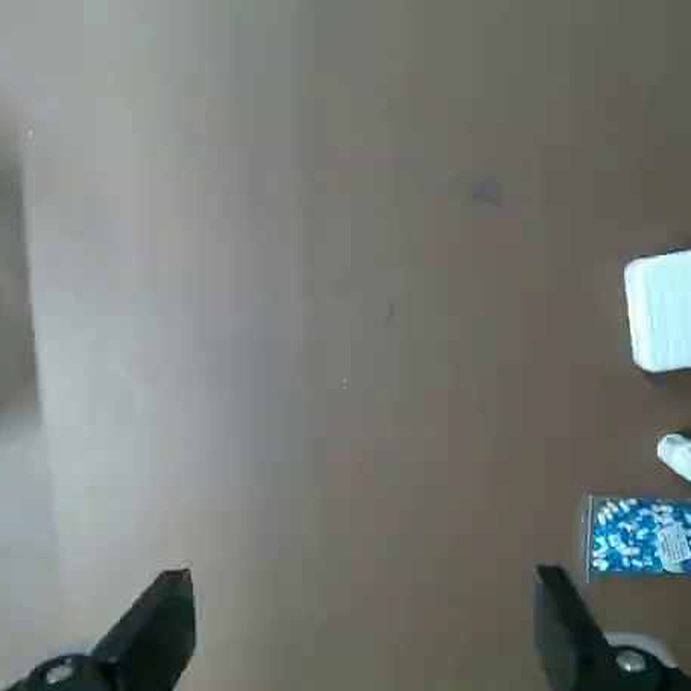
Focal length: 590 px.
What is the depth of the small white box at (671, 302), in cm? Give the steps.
Real span ≈ 10.5 cm
Endpoints: (666, 254), (679, 367)
Span in the image = √((679 − 666)² + (367 − 254)²) = 114 px
Distance = focal length × real span / span in the image = 590 × 10.5 / 114 = 54.3 cm
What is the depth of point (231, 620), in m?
0.64
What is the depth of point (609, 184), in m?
0.56
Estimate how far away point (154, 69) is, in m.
0.55
